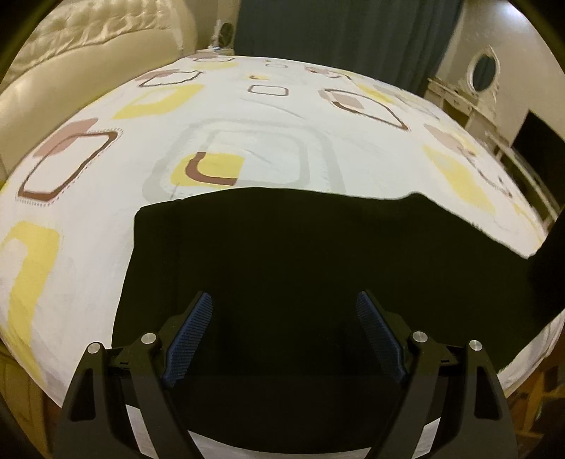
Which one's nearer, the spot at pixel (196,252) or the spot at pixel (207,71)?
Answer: the spot at pixel (196,252)
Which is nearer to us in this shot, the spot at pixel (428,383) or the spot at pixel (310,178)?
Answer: the spot at pixel (428,383)
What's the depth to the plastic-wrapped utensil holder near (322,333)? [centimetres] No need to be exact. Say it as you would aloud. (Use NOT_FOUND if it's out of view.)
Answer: NOT_FOUND
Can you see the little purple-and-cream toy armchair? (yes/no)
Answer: no
